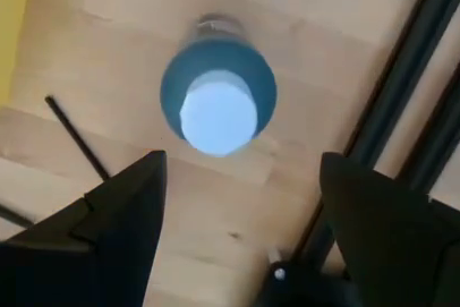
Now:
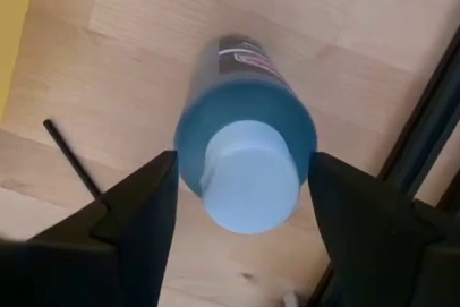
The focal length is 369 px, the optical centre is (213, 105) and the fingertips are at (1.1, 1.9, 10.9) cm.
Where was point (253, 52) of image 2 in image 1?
[228, 24]
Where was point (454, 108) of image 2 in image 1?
[412, 74]
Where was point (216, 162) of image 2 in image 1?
[193, 99]
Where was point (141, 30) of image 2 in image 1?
[130, 11]
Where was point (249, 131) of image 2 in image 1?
[219, 77]
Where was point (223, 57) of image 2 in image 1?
[202, 26]
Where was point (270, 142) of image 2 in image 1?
[235, 84]
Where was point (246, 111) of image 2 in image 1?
[217, 63]
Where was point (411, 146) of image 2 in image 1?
[376, 110]
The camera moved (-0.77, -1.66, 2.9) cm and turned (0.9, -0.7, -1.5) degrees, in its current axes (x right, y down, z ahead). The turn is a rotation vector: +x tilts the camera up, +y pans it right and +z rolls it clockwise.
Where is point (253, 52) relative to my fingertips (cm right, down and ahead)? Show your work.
In image 1: (228, 24)
Lens distortion: small
With the camera's turn undone = (228, 24) rotated by (-0.9, 0.7, 1.5) degrees = (234, 30)
Shift in y = 30 - 52 = -22 px
Pixels from centre = 30 - 105 = -75 px
Depth = (focal length * move down - pixels from centre * move ahead) / shift = (369 * (-1.66) - (-75) * 2.9) / (-22) = (-612.54 - (-217.5)) / (-22) = -395.04 / (-22) = 18.0 cm
Right of the camera = (x - centre x) * depth / focal length = (253 - 213) * 18.0 / 369 = 2.0 cm
Down from the camera = (y - centre y) * depth / focal length = (52 - 105) * 18.0 / 369 = -2.6 cm
Offset = (right, down, depth) - fingertips = (2.0, -2.6, 18.0) - (1.1, 1.9, 10.9) = (0.9, -4.5, 7.1) cm
Between the fingers? no
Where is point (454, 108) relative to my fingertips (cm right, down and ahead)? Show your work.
In image 1: (412, 74)
Lens distortion: small
With the camera's turn undone = (412, 74) rotated by (-0.9, 0.7, 1.5) degrees = (418, 85)
Shift in x = 418 - 454 = -36 px
Pixels from centre = 418 - 213 = 205 px
Depth = (focal length * move right - pixels from centre * move ahead) / shift = (369 * (-0.77) - 205 * 2.9) / (-36) = (-284.13 - 594.5) / (-36) = -878.63 / (-36) = 24.4 cm
Right of the camera ~ 16.1 cm
Down from the camera ~ 0.2 cm
Offset = (right, down, depth) - fingertips = (16.1, 0.2, 24.4) - (1.1, 1.9, 10.9) = (15.0, -1.7, 13.5) cm
Between the fingers? no
